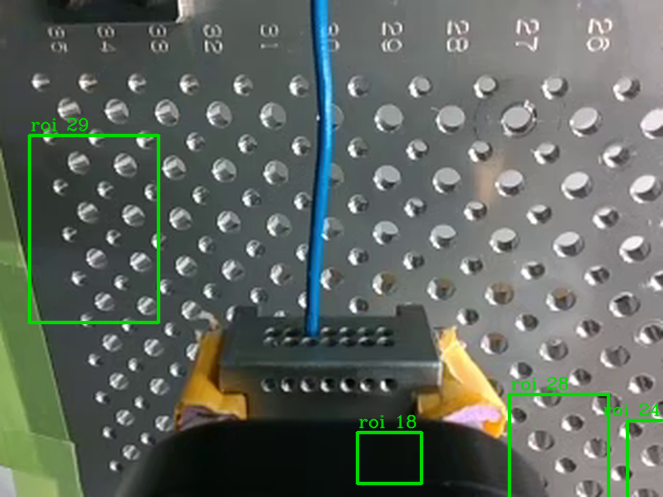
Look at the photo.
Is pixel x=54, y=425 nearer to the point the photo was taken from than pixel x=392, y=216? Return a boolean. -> False
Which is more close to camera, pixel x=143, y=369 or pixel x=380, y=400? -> Pixel x=380, y=400
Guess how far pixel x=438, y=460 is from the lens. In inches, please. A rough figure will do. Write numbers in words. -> Three inches
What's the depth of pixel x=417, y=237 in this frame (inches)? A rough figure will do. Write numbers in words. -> Nine inches
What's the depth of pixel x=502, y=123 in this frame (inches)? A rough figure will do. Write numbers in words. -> Eight inches
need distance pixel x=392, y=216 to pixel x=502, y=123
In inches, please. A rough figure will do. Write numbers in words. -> Two inches
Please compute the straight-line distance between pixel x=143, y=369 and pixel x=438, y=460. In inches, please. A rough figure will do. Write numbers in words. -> Nine inches
